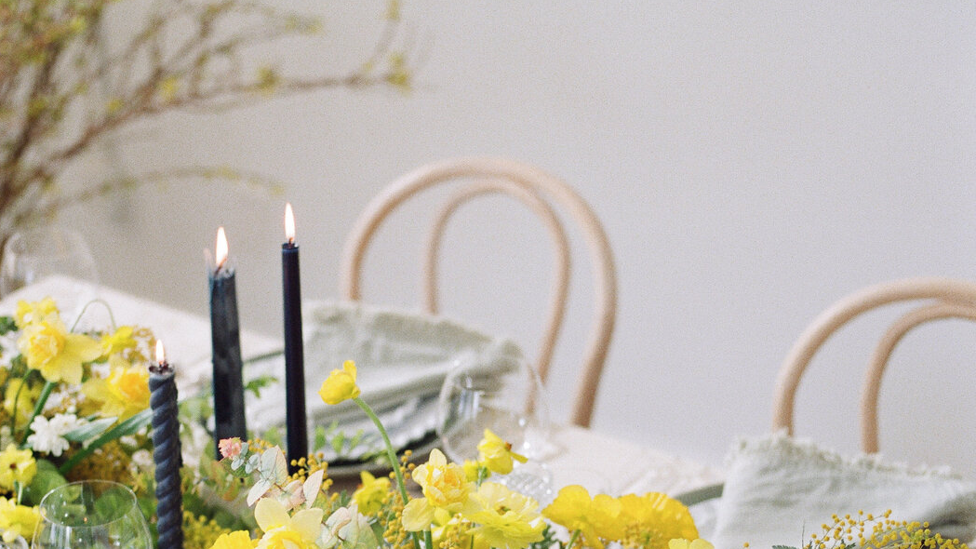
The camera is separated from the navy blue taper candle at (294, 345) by 5.9 ft.
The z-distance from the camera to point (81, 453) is 6.3 ft.
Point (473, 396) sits 6.7 ft from the camera.
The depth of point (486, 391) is 6.7 ft.
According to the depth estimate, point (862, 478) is 6.8 ft from the camera.
